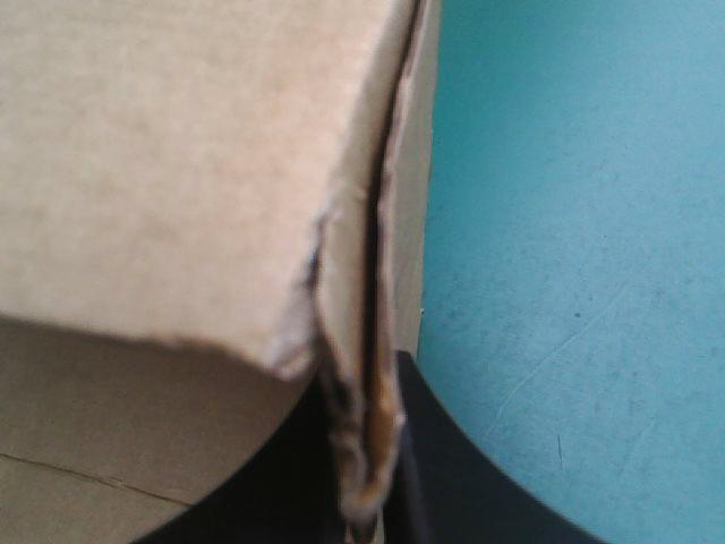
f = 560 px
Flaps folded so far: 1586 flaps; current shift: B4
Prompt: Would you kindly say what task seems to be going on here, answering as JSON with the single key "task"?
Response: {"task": "gripping or handling the edge of a piece of cardboard"}

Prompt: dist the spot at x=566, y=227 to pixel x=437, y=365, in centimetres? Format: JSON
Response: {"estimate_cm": 8.8}

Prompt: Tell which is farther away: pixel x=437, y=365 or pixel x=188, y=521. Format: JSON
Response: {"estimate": "pixel x=437, y=365"}

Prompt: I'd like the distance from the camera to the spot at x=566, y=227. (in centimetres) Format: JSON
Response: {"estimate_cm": 25.9}

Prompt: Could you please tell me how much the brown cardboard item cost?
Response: I'm sorry, but I can't tell its price from a photo.

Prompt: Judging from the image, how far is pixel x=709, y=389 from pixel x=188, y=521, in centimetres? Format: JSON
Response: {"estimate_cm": 22.1}

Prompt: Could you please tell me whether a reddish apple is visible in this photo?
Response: No, there isn't one.

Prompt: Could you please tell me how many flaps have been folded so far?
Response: 1586 flaps

